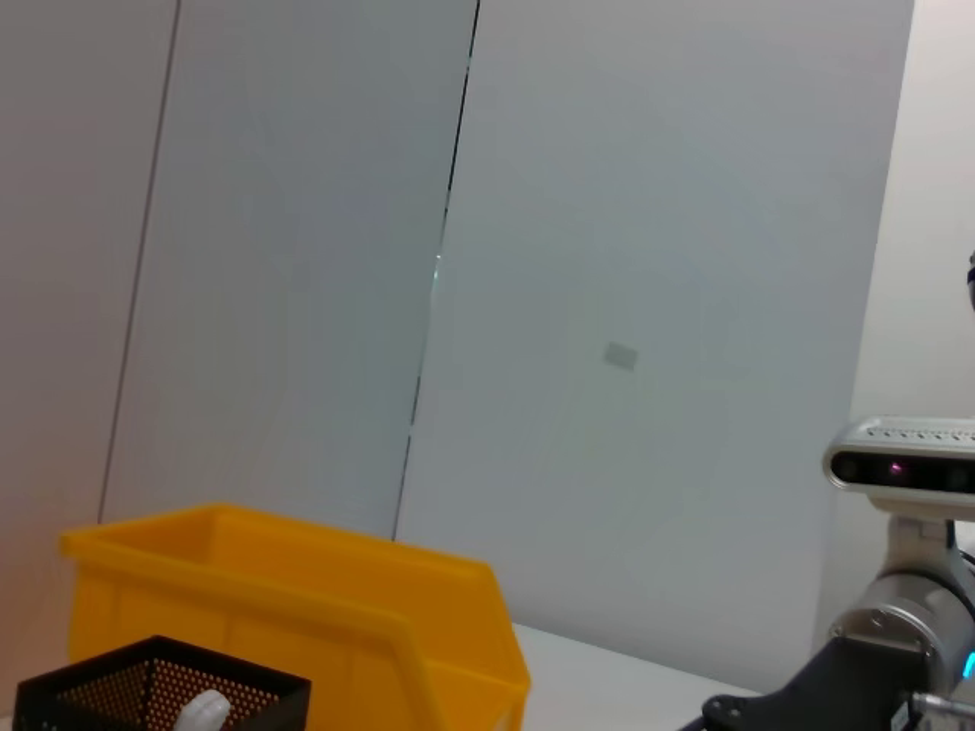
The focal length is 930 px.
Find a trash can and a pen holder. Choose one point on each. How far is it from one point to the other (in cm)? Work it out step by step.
Trash can: at (306, 611), depth ~ 41.8 cm
Pen holder: at (154, 693), depth ~ 36.6 cm
Offset in the image plane ~ 5.3 cm
Depth offset = 41.8 - 36.6 = 5.2 cm
Straight-line distance = sqrt(offset in the image plane**2 + depth offset**2) = sqrt(5.3**2 + 5.2**2) = 7.4 cm
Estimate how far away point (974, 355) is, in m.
2.17
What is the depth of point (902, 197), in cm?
220.6
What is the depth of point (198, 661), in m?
0.36
